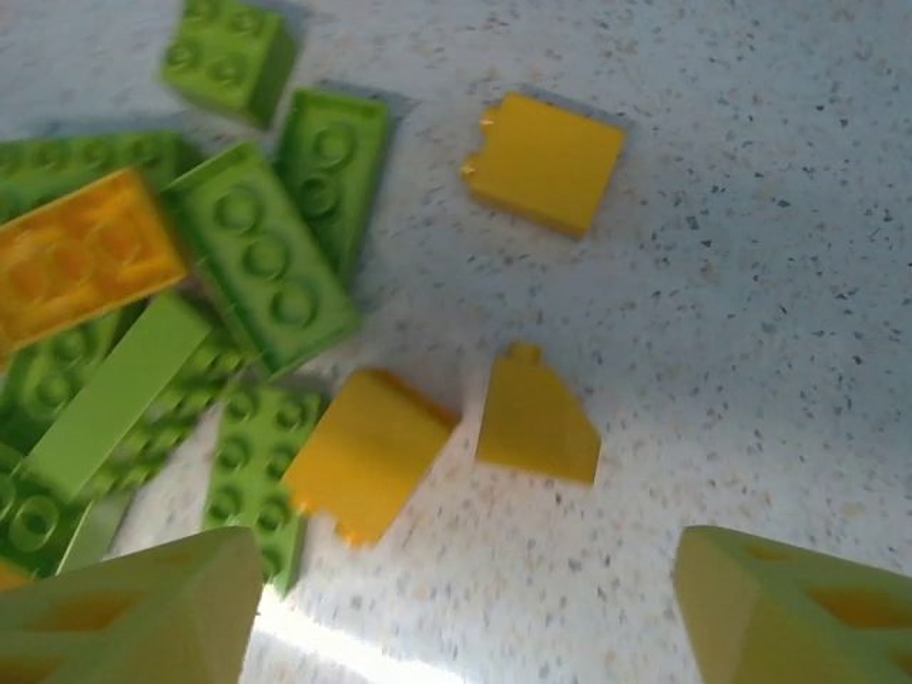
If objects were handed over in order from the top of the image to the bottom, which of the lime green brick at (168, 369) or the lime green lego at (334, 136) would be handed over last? The lime green brick
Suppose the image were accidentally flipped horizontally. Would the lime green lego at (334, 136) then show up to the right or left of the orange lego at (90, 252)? Left
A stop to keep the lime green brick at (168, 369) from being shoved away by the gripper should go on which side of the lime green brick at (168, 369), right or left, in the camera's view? Left
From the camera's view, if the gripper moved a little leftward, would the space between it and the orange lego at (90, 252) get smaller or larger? Smaller
